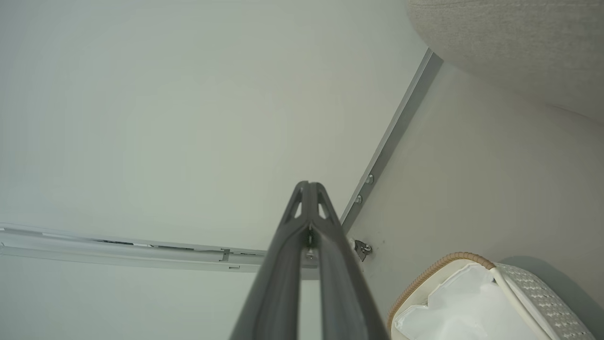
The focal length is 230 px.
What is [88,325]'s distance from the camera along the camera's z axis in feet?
1.806

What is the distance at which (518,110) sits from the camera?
1.435 ft

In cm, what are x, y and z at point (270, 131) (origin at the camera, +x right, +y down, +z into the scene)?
(-9.0, -10.7, 67.3)

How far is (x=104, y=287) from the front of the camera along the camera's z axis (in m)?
0.631

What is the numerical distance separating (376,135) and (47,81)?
867 mm

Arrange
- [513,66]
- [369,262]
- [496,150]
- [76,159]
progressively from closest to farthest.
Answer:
[513,66]
[496,150]
[76,159]
[369,262]

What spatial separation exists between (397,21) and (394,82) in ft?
0.488

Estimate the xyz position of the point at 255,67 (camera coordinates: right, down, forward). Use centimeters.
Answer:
(-11.5, -25.4, 57.6)

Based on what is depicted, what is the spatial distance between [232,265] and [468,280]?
2.268 ft

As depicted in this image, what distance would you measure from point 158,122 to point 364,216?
747mm

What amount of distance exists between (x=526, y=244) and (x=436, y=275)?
16.4 cm

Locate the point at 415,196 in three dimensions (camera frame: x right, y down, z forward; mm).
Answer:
(325, 78, 656)

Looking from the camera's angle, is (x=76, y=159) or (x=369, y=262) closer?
(x=76, y=159)

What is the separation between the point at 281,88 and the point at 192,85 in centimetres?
22.3

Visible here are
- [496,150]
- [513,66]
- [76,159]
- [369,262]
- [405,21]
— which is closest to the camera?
[513,66]

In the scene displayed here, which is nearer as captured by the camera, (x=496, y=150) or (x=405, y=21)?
(x=496, y=150)

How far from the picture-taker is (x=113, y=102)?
1.845ft

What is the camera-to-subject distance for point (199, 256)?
815mm

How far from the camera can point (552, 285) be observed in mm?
339

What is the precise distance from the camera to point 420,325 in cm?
44.9

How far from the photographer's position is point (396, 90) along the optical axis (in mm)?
651

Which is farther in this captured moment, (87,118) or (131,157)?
(131,157)

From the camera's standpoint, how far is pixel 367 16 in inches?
21.46
